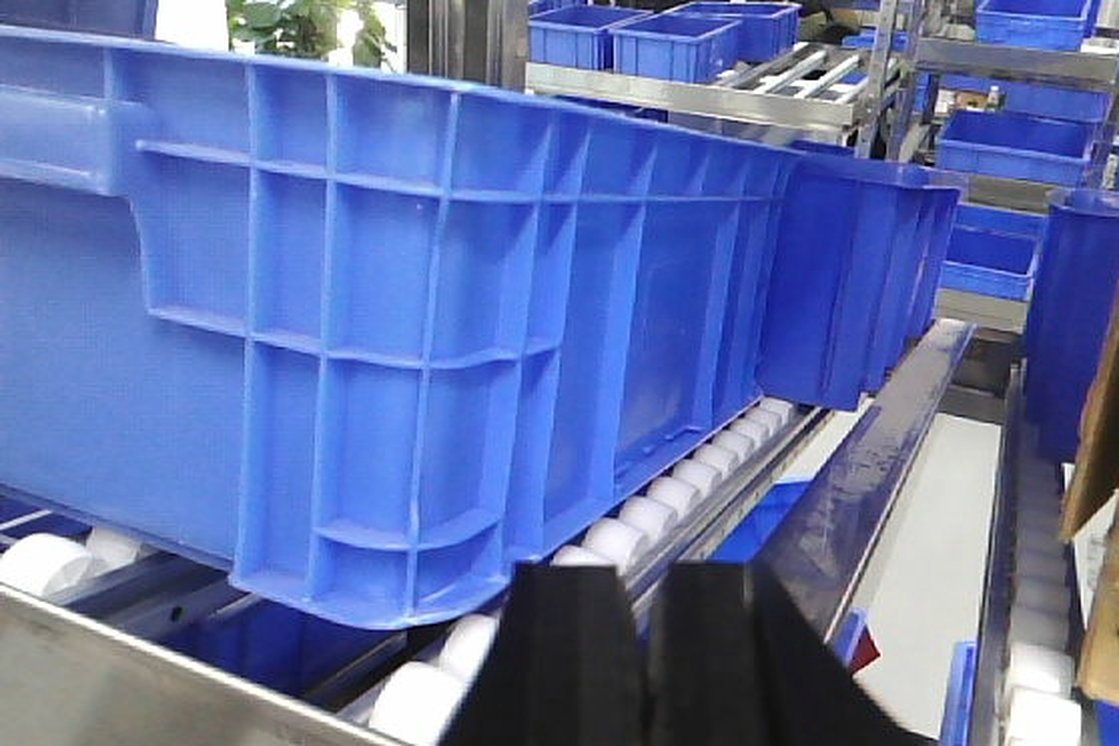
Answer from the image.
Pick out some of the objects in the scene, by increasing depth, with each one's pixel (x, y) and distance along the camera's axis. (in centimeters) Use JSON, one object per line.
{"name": "blue plastic bin", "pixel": [365, 347], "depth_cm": 29.8}
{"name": "blue plastic bin", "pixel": [851, 249], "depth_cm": 66.0}
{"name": "blue plastic bin", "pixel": [664, 47], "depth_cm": 270.3}

